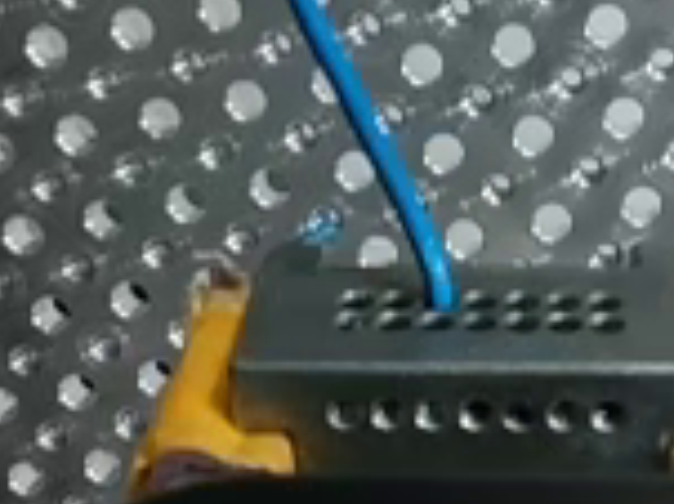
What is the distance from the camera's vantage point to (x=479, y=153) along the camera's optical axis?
29.1 cm

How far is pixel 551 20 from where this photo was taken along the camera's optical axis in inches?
10.97

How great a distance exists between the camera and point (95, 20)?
299mm

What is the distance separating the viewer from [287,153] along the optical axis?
0.300 m

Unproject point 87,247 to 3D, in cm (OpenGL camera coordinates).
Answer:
(-5.7, 0.1, -31.7)

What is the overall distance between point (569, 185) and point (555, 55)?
0.029 metres

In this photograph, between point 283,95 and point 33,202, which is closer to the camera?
point 283,95

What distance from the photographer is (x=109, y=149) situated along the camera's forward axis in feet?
1.011

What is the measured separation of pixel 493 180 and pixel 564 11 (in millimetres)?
41

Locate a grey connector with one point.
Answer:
[479, 363]

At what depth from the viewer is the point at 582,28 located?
10.94 inches

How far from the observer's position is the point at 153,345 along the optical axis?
0.322 m

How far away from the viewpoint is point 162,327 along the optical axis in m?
0.320

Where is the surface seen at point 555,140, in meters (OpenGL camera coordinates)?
(0.047, 0.024, -0.287)

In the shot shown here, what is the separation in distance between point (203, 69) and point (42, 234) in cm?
5.6

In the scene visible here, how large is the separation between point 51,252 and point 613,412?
8.79 inches
